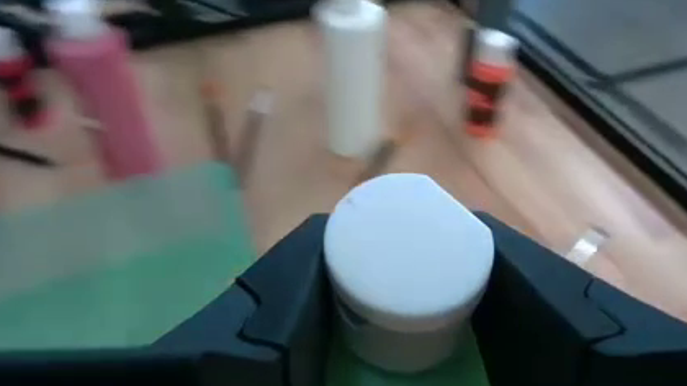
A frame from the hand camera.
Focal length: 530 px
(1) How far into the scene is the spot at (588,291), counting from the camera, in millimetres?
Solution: Its depth is about 72mm.
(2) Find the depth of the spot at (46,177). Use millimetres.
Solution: The depth is 483mm.
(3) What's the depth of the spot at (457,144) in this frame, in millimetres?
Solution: Looks like 501mm.
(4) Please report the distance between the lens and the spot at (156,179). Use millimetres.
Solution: Roughly 382mm.
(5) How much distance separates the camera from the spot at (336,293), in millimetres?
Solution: The camera is 85mm from the spot at (336,293).
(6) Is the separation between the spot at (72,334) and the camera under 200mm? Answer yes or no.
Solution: no
